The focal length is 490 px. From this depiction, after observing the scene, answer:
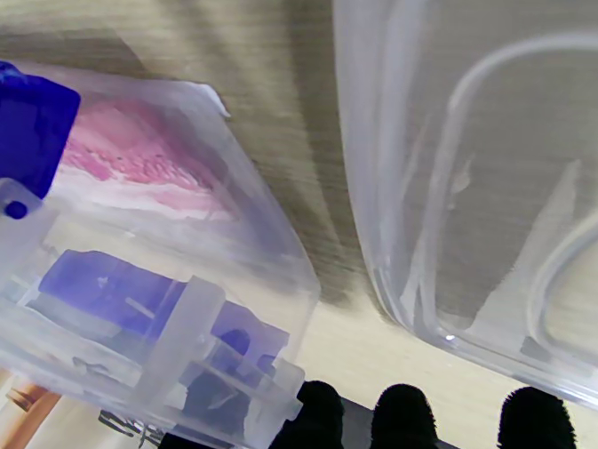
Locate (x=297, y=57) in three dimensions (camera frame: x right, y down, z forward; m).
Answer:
(-0.001, -0.030, 0.090)

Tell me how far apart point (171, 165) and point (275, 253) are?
0.046 metres

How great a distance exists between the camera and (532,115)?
0.256ft

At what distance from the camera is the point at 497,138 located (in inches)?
3.36

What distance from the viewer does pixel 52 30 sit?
0.117 meters

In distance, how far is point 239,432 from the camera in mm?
114

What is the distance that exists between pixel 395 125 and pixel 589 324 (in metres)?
0.076

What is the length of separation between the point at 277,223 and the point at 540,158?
0.081m

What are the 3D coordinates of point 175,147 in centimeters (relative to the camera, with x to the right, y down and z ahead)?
(-3.5, -2.2, 13.3)

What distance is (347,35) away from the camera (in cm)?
7.9

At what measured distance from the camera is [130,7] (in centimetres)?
9.7

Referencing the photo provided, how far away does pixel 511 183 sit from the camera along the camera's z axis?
0.094m

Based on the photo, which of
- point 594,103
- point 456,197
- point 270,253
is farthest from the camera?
point 270,253

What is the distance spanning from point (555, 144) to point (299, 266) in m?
0.100

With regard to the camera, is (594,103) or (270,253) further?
(270,253)

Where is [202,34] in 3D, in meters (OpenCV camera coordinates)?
(-0.019, -0.037, 0.095)

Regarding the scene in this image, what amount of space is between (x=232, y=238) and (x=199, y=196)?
0.021 meters

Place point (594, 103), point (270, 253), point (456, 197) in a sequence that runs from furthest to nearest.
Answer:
point (270, 253), point (456, 197), point (594, 103)

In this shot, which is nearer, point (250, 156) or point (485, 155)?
point (485, 155)

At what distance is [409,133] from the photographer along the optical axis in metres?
0.093

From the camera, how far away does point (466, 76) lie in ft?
0.255

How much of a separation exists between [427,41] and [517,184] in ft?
0.113
